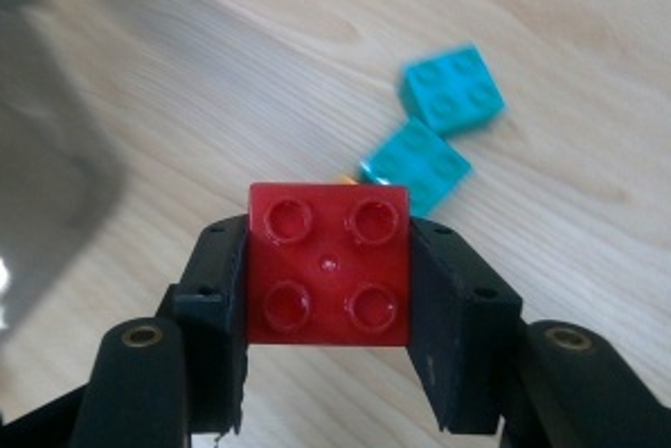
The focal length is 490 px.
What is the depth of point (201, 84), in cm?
22.7
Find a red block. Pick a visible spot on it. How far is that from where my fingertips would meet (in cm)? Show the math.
Where the fingertips would meet: pixel (314, 264), depth ≈ 11.2 cm
Red block: pixel (327, 246), depth ≈ 10.2 cm
Forward = object depth - fingertip depth = 10.2 - 11.2 = -1.0 cm
Right of the fingertips ≈ 0.2 cm
Down from the fingertips ≈ -0.4 cm
Straight-line distance = sqrt(forward^2 + right^2 + down^2) = sqrt((-1.0)^2 + 0.2^2 + (-0.4)^2) = 1.1 cm
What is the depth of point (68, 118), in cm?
22.7
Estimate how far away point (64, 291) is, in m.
0.21
